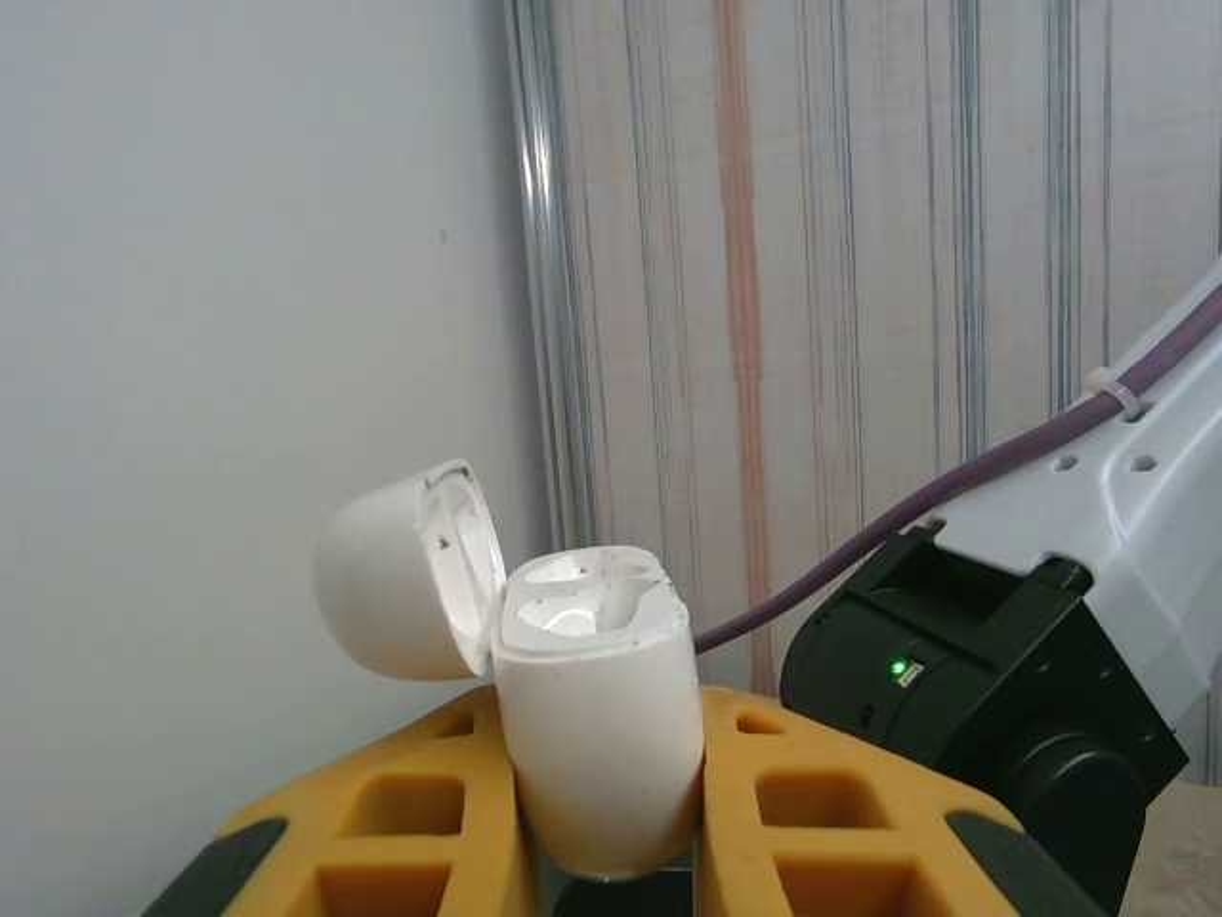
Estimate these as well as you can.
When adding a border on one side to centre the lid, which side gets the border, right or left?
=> Left.
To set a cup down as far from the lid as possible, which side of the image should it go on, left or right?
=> Right.
